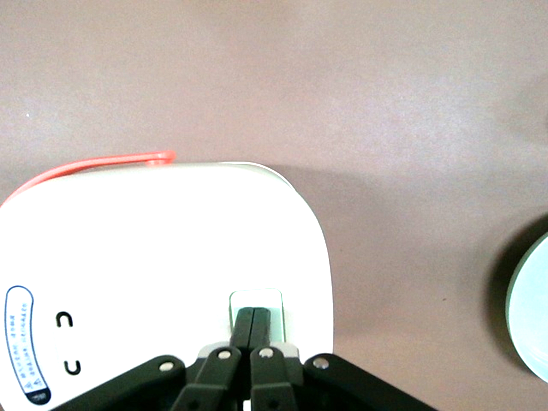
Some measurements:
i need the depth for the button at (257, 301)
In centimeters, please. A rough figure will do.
16 cm.

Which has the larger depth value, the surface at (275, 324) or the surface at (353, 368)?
The surface at (275, 324).

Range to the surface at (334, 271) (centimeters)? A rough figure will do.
35 cm.

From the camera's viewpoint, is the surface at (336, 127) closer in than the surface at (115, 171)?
No.

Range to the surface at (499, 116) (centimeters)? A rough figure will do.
32 cm.

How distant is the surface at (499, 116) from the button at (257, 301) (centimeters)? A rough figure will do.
31 cm.

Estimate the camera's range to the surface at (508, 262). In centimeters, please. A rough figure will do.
34 cm.

